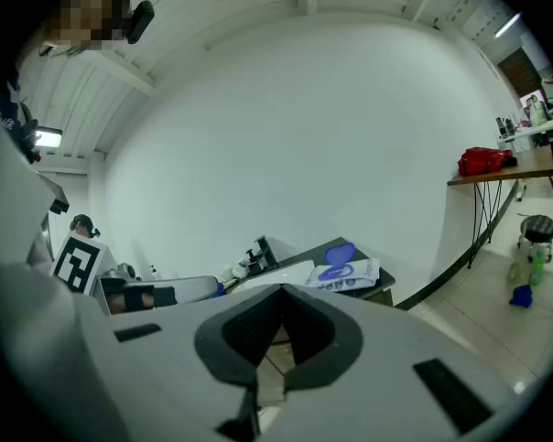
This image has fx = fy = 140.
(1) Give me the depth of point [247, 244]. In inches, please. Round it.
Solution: I'd estimate 32 inches.
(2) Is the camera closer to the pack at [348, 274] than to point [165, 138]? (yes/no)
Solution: yes
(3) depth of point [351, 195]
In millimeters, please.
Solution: Around 684 millimeters.
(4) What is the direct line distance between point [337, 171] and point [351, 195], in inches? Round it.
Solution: ~6 inches
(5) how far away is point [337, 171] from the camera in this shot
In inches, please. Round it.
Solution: That's 27 inches.
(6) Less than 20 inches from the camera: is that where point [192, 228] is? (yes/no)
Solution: no
